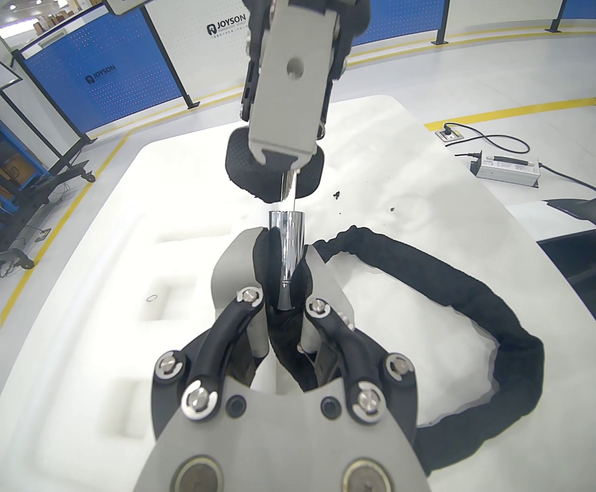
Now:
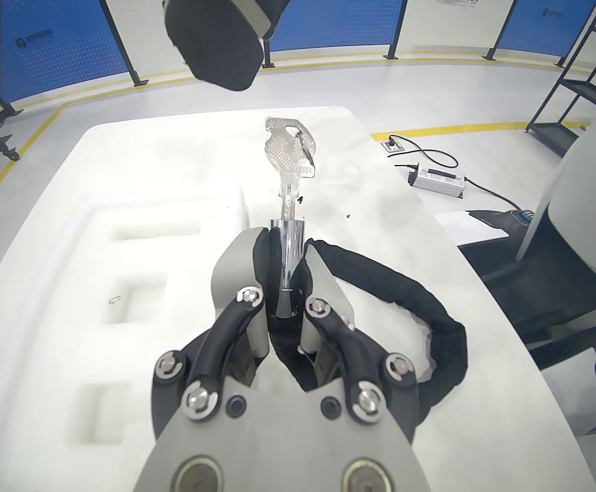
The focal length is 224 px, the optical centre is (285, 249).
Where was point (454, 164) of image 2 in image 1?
[525, 149]
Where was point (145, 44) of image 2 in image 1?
[195, 68]
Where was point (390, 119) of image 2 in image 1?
[445, 106]
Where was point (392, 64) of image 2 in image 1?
[442, 49]
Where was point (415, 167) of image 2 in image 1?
[478, 155]
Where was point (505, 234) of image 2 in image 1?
[593, 225]
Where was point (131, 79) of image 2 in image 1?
[185, 102]
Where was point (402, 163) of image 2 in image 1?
[462, 152]
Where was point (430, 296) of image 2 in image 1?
[497, 301]
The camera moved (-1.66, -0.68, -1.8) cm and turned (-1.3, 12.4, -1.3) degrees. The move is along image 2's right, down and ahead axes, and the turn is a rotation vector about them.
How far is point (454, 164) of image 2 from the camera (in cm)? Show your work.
Match in image 1: (525, 149)
Lens distortion: too large to triangulate
Depth by eye ≈ 137.8 cm
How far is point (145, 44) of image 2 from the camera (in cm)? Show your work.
Match in image 1: (195, 68)
Lens distortion: too large to triangulate
Depth by eye ≈ 211.1 cm
